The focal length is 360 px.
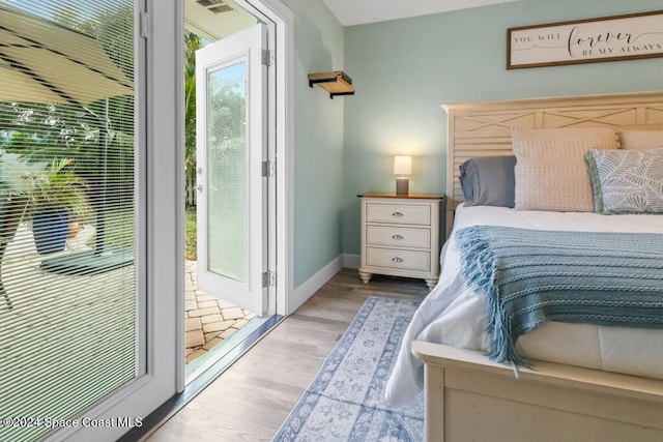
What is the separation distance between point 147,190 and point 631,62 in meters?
3.47

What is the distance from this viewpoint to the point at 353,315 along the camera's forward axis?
2449 mm

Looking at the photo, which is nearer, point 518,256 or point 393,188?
point 518,256

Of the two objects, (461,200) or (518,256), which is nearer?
(518,256)

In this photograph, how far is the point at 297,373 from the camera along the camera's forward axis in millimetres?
1738

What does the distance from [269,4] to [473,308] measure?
2018 millimetres

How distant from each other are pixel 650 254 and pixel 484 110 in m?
2.31

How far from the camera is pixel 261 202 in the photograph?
2408 millimetres

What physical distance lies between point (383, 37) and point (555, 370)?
320 cm

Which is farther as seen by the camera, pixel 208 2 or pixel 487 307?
pixel 208 2

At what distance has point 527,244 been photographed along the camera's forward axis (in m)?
1.07

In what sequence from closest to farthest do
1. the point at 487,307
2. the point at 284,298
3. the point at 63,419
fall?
the point at 487,307, the point at 63,419, the point at 284,298

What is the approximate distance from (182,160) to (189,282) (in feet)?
6.50

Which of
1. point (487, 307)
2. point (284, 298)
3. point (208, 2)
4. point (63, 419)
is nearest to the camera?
point (487, 307)

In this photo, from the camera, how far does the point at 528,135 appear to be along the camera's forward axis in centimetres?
237

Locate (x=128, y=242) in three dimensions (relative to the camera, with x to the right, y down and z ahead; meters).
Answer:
(-0.75, 0.08, 1.34)

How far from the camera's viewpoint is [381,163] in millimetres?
3469

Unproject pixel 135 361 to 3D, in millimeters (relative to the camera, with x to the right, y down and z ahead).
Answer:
(-743, 533, 1375)

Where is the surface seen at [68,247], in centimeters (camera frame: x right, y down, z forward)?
(-84, 9, 116)

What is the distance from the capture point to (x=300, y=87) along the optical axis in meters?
2.58

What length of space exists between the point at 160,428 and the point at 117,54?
1.36 metres

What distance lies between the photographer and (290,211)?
2486 millimetres

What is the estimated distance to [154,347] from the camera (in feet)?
4.68
